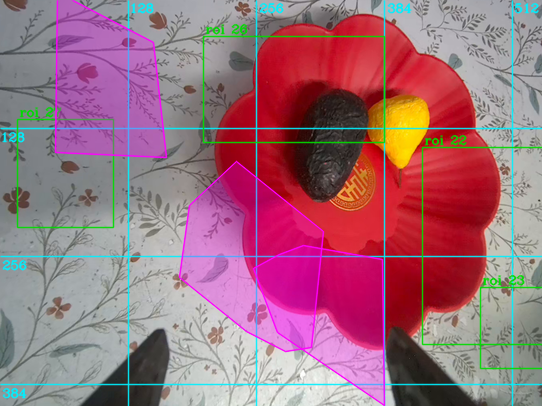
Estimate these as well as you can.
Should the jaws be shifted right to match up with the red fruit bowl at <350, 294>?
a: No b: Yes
b
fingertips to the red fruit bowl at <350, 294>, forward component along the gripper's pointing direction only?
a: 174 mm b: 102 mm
b
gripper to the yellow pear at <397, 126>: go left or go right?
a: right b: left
a
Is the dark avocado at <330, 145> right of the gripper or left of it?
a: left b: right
b
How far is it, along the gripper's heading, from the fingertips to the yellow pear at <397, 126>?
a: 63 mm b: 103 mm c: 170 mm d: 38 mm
c
